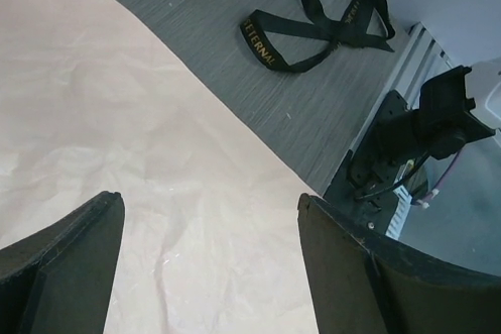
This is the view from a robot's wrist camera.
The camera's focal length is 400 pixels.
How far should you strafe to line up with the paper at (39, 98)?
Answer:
154 millimetres left
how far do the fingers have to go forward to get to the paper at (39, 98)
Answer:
approximately 179 millimetres
